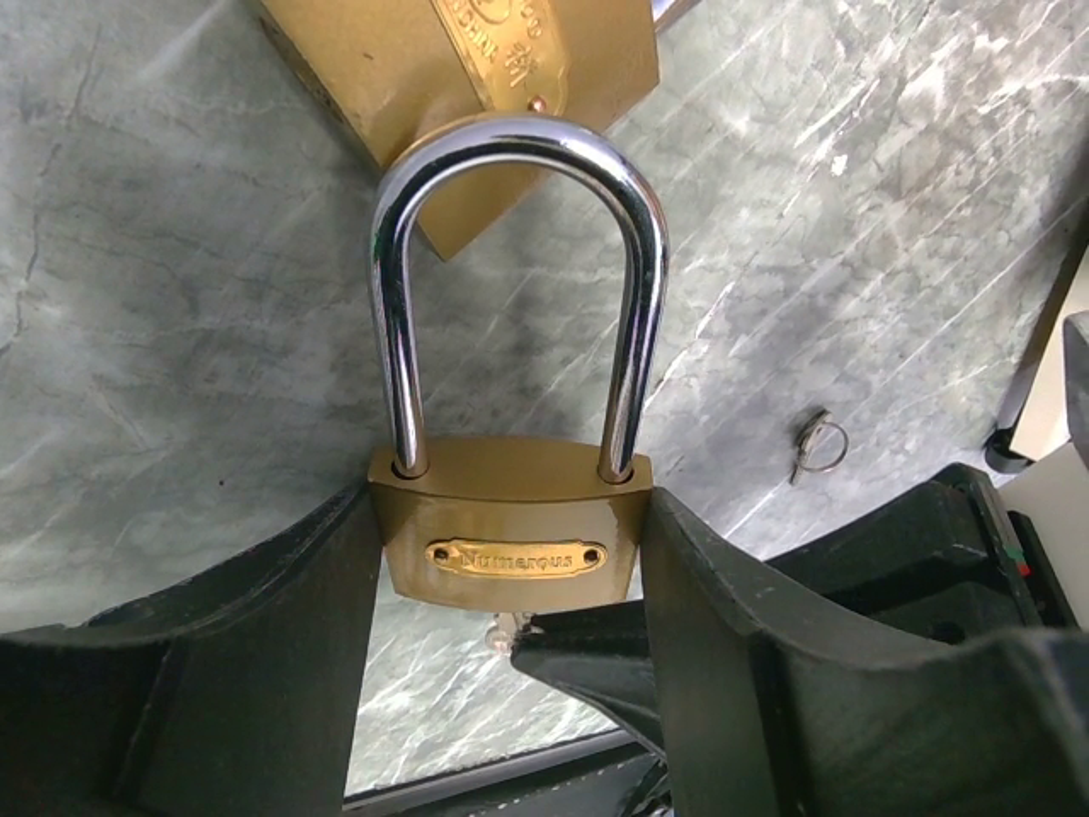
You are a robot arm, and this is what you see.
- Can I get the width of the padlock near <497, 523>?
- roughly 46 mm
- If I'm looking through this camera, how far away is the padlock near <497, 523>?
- roughly 129 mm
